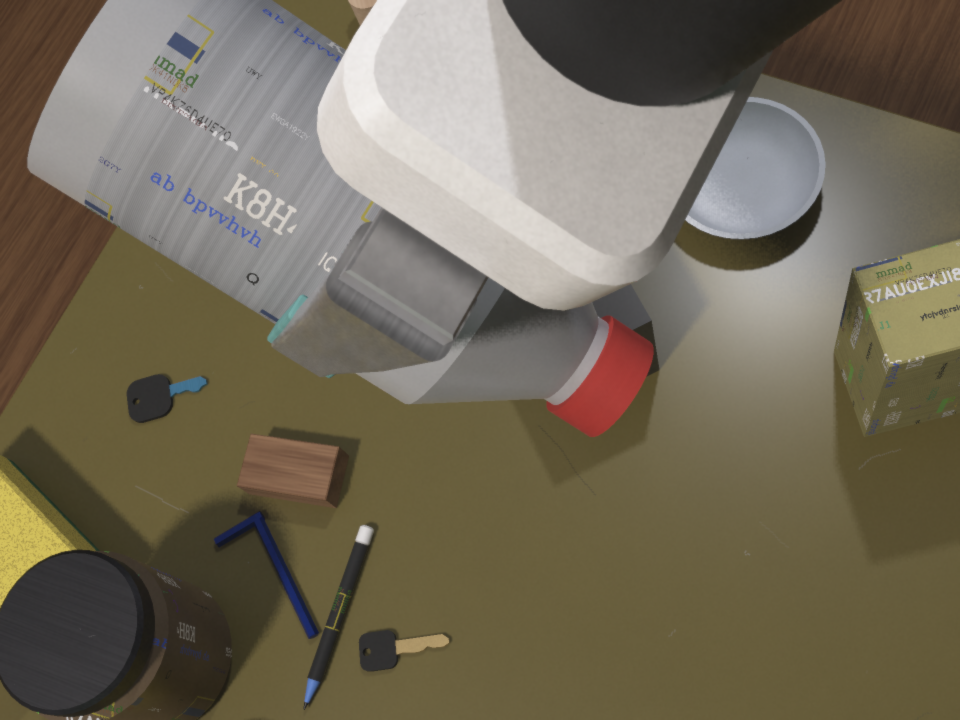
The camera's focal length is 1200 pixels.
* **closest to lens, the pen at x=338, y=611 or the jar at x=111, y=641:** the jar
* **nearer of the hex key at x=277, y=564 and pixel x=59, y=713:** pixel x=59, y=713
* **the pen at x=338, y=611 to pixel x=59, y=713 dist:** 13.9cm
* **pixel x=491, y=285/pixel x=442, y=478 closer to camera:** pixel x=491, y=285
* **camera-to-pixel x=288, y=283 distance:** 27.7cm
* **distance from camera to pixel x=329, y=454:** 60.4cm
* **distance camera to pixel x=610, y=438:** 59.8cm
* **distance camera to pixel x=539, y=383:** 30.1cm
